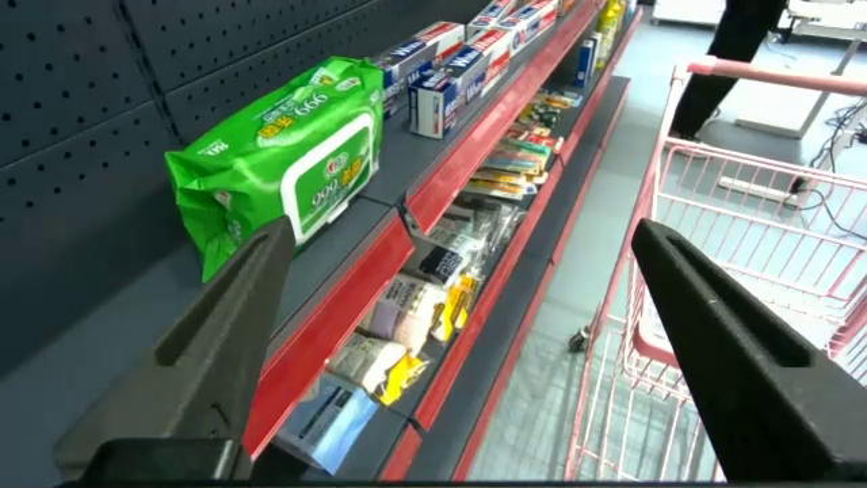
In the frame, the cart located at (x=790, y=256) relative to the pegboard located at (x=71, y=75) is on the right.
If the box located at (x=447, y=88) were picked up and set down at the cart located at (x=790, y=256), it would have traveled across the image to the right.
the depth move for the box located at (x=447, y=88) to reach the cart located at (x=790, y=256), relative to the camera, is farther
